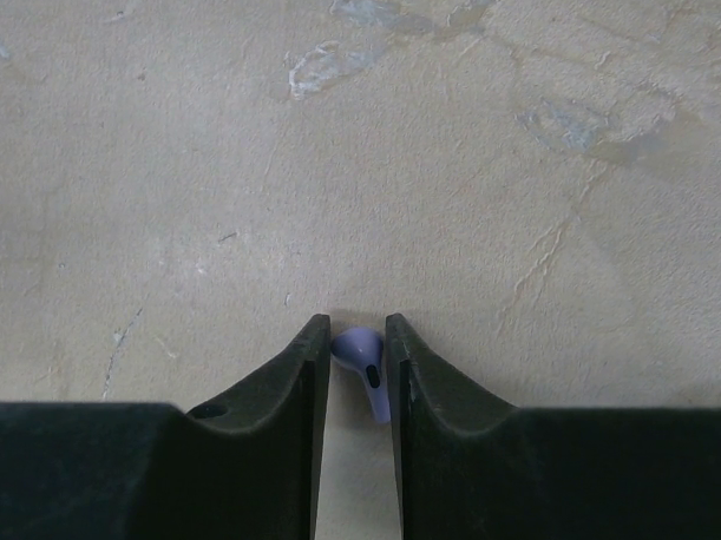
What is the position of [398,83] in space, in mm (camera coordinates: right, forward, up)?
(12, 148, 60)

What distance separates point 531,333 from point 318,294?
0.071 m

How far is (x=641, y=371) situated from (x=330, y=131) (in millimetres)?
126

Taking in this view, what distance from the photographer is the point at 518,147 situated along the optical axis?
0.146 metres

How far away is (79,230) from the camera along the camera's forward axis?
0.163 metres

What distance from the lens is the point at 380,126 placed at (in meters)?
0.150

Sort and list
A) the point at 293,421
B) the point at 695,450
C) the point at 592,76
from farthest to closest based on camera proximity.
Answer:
the point at 592,76 → the point at 293,421 → the point at 695,450

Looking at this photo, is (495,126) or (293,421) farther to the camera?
(495,126)

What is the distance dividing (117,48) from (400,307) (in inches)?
5.13

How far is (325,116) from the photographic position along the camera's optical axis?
0.151 metres

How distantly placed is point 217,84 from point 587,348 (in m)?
0.149

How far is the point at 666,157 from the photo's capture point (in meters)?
0.141

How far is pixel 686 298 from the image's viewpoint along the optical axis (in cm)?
14.3

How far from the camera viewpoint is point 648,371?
14.5 cm

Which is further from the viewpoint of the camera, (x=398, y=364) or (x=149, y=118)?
(x=149, y=118)

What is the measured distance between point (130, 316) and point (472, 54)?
14.5 cm

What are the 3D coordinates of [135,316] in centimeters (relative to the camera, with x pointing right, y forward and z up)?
(-7.9, 16.2, -1.6)

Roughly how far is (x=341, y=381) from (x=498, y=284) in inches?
2.39

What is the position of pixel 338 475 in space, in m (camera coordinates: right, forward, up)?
(-0.008, 0.158, -0.071)

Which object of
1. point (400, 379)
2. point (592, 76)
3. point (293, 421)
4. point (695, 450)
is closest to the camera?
point (695, 450)

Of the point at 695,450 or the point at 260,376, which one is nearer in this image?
the point at 695,450

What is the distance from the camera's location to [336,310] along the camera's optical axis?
155mm

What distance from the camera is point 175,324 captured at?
16.1 cm
